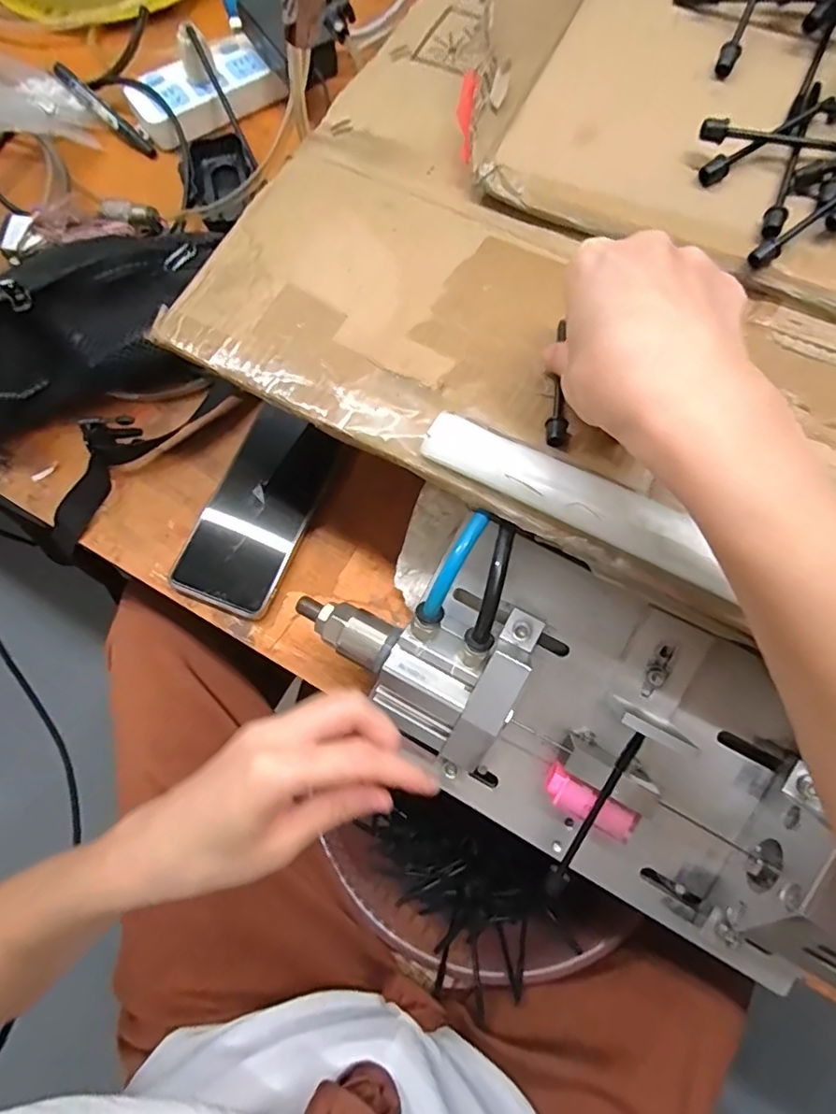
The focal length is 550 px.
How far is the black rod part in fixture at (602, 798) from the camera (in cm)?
29.1
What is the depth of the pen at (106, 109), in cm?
54.7
